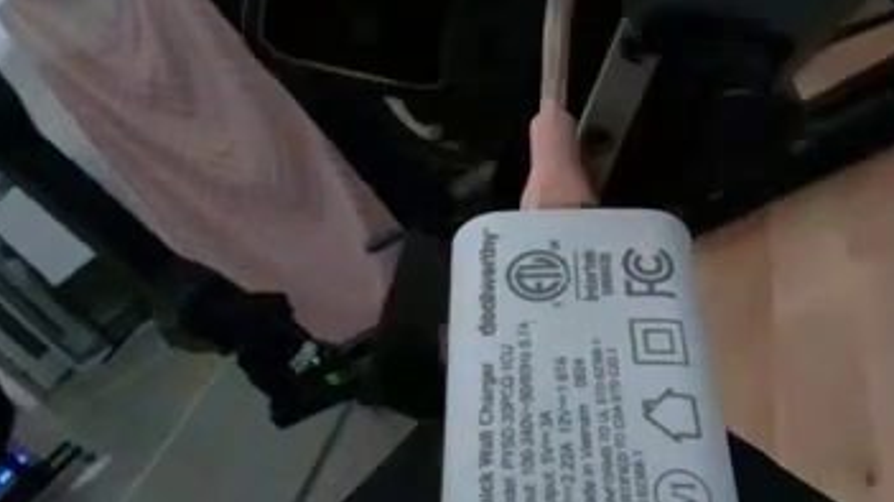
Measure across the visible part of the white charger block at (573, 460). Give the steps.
Physical span ~ 2.7 cm
Edges: (444, 464), (729, 457)
Apparent span = sqrt((729 - 444)**2 + (464 - 457)**2) = 285 px
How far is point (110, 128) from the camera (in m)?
2.531
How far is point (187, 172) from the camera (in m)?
2.519
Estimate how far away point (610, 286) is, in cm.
8.7
